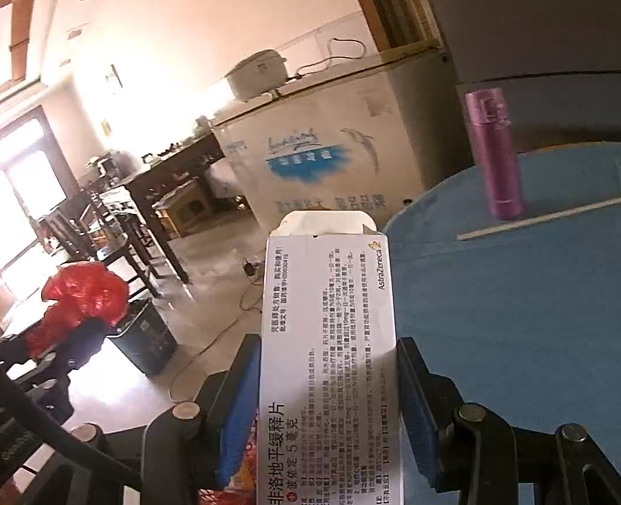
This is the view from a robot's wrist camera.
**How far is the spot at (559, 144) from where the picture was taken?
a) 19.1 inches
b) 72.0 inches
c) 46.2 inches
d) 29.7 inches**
d) 29.7 inches

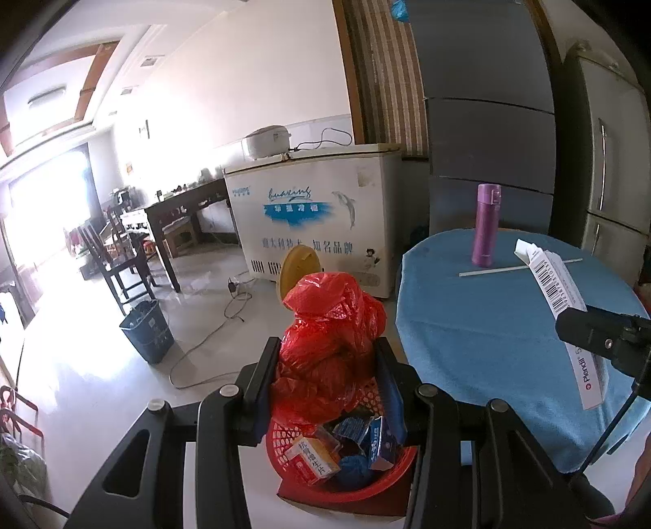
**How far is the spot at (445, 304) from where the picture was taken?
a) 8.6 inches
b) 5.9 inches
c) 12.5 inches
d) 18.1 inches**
d) 18.1 inches

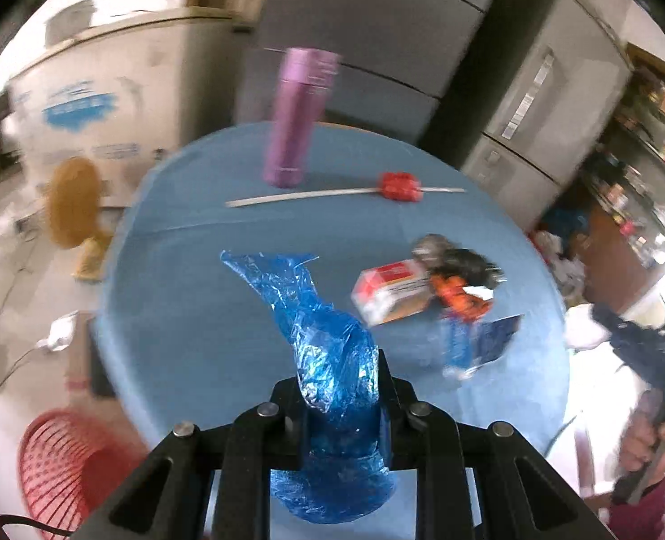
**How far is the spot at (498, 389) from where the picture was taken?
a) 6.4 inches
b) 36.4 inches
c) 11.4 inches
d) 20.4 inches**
c) 11.4 inches

